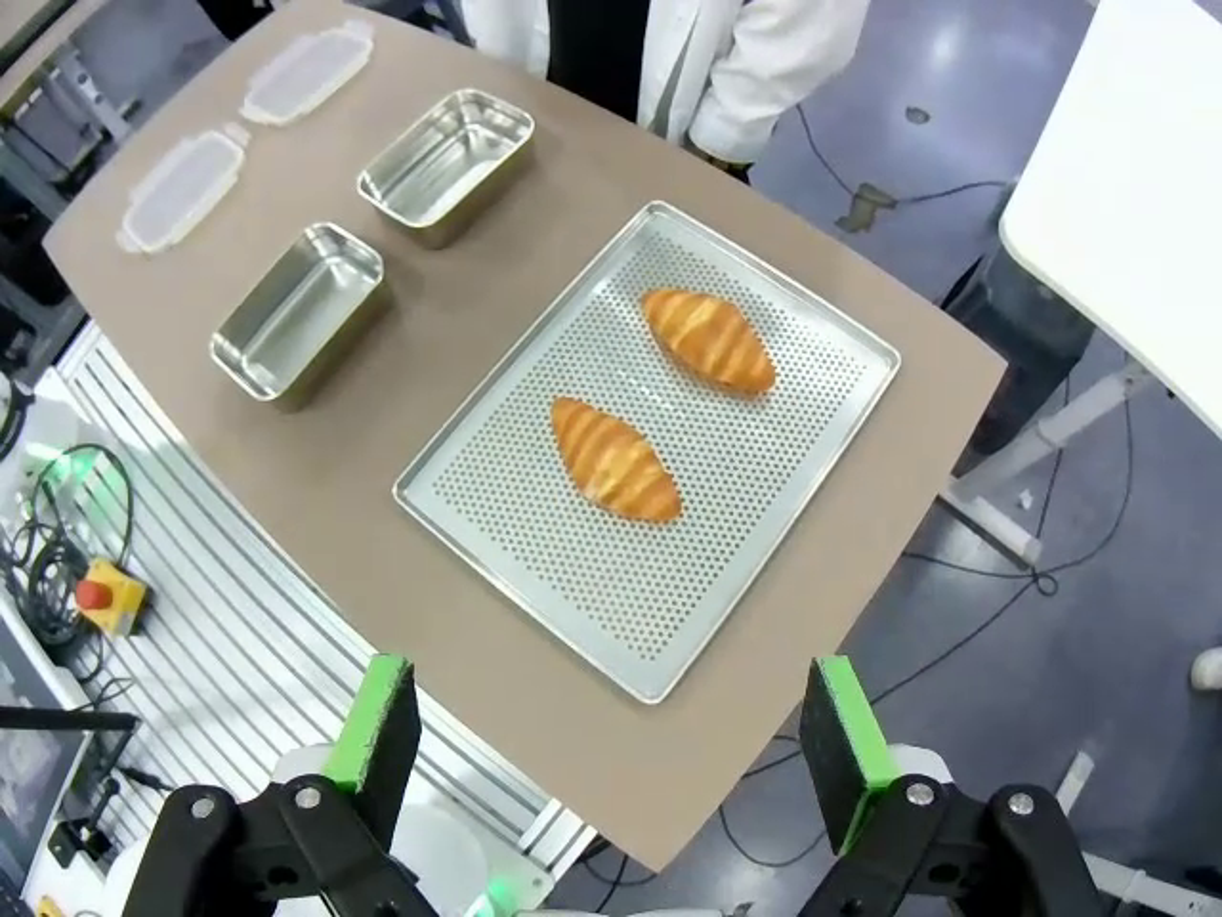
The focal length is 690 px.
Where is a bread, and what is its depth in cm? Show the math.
Position in the image: (617, 472)
Opposite edges: (568, 398), (650, 520)
Span in pixels = sqrt((650 - 568)^2 + (520 - 398)^2) = 147 px
True span: about 13.0 cm
Distance = focal length * true span / span in pixels = 690 * 13.0 / 147 = 61.0 cm
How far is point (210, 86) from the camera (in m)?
0.822
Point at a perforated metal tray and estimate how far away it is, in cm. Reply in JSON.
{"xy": [634, 593], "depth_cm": 58.7}
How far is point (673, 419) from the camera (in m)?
0.630
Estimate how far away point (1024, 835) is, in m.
0.074
